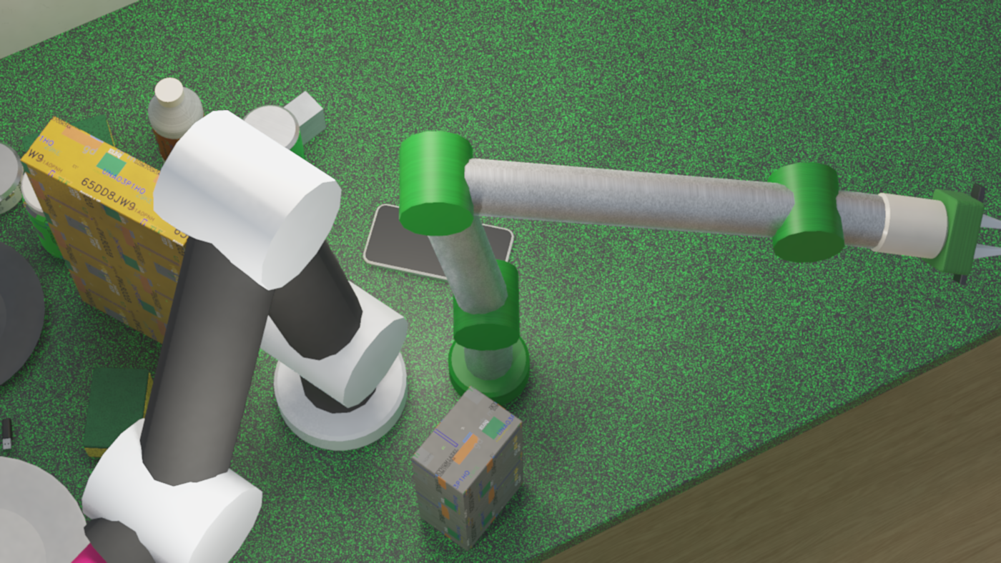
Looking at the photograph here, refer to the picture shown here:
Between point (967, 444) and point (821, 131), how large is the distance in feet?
2.55

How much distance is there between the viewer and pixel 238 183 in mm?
1754

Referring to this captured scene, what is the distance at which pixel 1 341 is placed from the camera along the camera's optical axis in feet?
7.66

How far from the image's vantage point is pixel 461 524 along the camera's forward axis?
2.16m

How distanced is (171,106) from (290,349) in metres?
0.35

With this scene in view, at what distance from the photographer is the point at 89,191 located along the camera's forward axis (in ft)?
6.74

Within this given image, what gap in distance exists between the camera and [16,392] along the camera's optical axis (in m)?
2.31

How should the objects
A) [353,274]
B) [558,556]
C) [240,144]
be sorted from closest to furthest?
[240,144]
[353,274]
[558,556]

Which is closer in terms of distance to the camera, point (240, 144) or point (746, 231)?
point (240, 144)

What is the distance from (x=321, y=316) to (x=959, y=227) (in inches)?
23.95

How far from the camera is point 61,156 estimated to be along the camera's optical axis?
207.2 cm

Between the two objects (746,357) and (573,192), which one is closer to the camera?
(573,192)

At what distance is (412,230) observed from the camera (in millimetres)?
1933

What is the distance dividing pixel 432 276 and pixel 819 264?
1.411 feet

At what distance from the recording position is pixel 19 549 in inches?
87.77

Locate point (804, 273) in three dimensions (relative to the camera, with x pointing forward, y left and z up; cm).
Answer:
(236.2, -33.7, 0.9)

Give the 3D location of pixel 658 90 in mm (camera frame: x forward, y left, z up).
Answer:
(2467, -183, 222)
